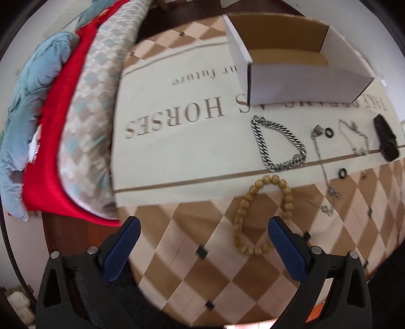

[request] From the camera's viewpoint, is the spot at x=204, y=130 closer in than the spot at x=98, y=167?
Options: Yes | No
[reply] Yes
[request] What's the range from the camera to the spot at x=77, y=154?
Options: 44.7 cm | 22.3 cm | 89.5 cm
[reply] 22.3 cm
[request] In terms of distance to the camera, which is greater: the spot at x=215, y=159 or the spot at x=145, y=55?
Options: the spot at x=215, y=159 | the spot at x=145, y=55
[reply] the spot at x=145, y=55
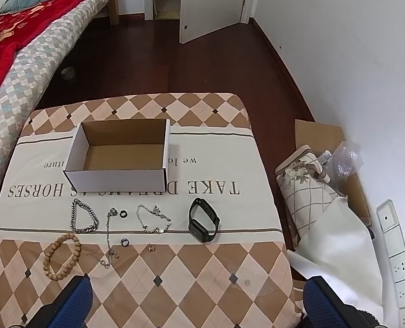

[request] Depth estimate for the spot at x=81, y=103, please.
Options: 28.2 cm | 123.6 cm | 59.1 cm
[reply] 59.1 cm
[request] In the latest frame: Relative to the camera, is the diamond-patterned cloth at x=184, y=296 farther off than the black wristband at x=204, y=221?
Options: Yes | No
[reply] No
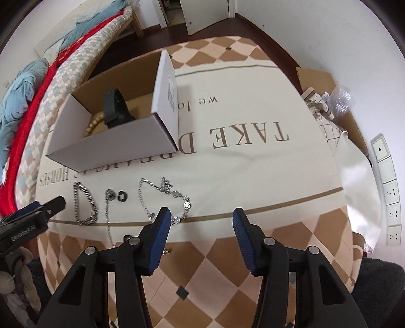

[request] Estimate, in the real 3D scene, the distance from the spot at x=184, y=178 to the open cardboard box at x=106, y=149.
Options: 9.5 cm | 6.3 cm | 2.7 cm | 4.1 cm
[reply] 9.5 cm
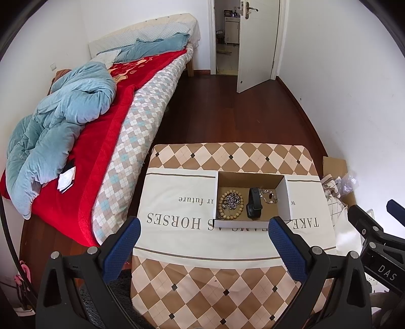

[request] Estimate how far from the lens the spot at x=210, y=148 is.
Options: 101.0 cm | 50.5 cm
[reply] 50.5 cm
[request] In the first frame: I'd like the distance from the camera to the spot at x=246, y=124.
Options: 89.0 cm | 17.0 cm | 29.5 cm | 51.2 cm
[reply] 17.0 cm
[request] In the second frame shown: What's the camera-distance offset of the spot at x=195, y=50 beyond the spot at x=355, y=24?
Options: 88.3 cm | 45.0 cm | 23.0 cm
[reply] 88.3 cm
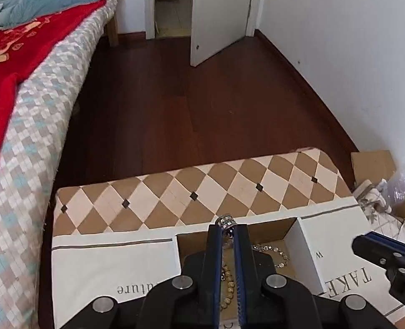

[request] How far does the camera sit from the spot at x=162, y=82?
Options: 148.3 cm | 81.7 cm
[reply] 148.3 cm
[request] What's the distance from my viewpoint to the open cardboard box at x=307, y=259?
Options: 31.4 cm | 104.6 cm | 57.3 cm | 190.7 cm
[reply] 31.4 cm
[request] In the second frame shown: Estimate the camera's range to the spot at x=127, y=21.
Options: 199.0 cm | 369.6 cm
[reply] 199.0 cm
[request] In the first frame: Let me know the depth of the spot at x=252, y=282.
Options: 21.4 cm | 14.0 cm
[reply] 14.0 cm
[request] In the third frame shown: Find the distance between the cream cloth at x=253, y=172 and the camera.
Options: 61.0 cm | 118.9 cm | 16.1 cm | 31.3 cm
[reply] 16.1 cm
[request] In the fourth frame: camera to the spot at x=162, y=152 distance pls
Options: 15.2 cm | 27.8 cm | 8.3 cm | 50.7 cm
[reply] 50.7 cm
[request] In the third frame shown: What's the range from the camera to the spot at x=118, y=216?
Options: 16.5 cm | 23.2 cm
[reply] 16.5 cm
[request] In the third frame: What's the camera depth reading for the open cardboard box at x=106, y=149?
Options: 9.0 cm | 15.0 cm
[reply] 15.0 cm
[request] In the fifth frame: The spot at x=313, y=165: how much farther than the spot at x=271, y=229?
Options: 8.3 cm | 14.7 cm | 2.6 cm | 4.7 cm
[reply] 14.7 cm
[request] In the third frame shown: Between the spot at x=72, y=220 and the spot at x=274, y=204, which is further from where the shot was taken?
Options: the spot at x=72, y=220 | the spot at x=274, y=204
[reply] the spot at x=72, y=220
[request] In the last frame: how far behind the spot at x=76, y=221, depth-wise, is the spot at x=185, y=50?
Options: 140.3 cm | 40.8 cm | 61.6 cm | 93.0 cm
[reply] 140.3 cm
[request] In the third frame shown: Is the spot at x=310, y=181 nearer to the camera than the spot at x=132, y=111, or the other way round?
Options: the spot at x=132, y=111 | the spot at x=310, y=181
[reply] the spot at x=310, y=181
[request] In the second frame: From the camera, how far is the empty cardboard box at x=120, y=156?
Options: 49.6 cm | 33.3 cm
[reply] 49.6 cm
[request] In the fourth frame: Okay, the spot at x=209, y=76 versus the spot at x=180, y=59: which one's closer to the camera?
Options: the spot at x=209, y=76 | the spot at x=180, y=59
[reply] the spot at x=180, y=59
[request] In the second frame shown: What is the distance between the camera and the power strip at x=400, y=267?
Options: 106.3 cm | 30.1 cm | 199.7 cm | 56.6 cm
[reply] 56.6 cm
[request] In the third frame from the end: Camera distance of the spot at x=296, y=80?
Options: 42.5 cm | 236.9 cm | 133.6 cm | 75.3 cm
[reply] 75.3 cm
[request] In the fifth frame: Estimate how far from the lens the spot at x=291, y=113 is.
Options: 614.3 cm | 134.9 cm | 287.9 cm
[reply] 134.9 cm
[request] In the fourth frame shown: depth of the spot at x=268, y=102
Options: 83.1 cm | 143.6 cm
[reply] 143.6 cm
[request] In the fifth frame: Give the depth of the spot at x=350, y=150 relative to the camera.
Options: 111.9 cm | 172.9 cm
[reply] 111.9 cm
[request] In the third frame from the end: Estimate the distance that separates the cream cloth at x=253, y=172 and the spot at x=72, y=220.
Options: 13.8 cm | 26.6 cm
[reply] 26.6 cm
